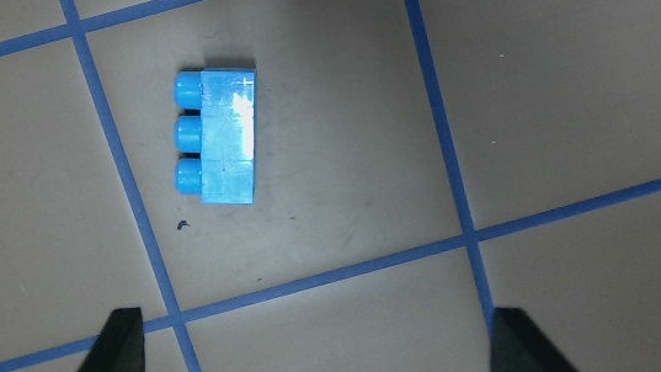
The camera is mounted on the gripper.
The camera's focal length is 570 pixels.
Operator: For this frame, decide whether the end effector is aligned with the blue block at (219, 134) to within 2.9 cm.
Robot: No.
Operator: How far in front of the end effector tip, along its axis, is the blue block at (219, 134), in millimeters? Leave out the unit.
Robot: 225
